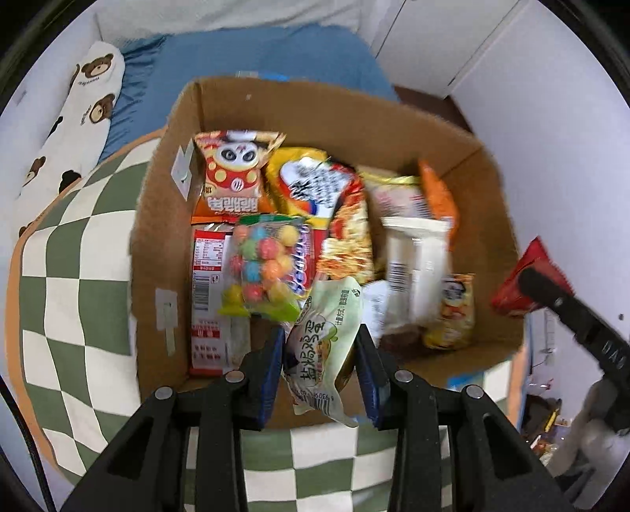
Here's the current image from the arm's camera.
### Where along the depth axis is the pale green packet located at (323, 339), counting from the camera (centimeters)?
9.9 cm

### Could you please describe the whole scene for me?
A black gripper holds a pale green packet above an open cardboard box filled with colourful packaged snacks. The box rests on a green and white checkered cloth with an orange edge, with blue bedding and a bear-patterned fabric behind it. At the right, another dark gripper arm appears with a red packet near its tip.

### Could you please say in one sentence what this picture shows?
The picture shows a black two-fingered gripper over a cardboard box of assorted snack packets on a checkered cloth.

### Give the depth of the red-and-white packet located at (207, 299) relative to the camera. Measure in centimeters.
19.5 cm

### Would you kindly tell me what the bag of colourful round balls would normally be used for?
Eating as a snack.

